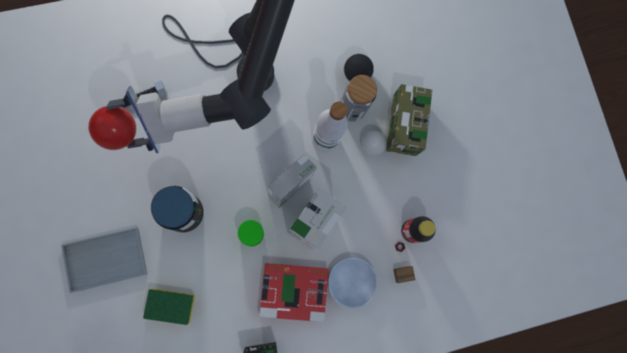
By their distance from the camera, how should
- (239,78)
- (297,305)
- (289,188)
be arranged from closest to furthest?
(239,78)
(289,188)
(297,305)

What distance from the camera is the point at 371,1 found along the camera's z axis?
1.184 metres

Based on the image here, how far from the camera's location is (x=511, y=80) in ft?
3.878

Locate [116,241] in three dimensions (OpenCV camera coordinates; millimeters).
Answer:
(-411, 135, 1047)

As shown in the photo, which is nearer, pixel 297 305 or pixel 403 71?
pixel 297 305

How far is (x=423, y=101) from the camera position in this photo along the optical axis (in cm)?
107.6

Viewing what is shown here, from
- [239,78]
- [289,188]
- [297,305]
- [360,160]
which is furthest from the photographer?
[360,160]

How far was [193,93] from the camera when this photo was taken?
1113 mm

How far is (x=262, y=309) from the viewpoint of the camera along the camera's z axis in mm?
1021

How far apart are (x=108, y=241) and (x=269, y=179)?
1.177ft

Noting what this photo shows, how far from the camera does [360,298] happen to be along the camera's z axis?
1.063m

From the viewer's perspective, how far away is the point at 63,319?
3.337ft

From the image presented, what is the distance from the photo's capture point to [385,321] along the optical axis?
1.070 metres

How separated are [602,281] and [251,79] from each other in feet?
2.937

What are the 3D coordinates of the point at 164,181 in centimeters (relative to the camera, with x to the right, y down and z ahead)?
(-31.9, 1.1, 107.8)

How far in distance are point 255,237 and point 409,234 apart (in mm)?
319

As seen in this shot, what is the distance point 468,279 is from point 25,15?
1.136 meters

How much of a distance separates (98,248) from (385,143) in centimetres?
64.3

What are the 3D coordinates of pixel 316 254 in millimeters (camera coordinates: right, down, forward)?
(7, 168, 1080)

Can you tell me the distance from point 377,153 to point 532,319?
1.630 feet

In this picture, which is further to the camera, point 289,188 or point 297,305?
point 297,305

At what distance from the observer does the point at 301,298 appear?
1.031m

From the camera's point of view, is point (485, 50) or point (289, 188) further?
point (485, 50)
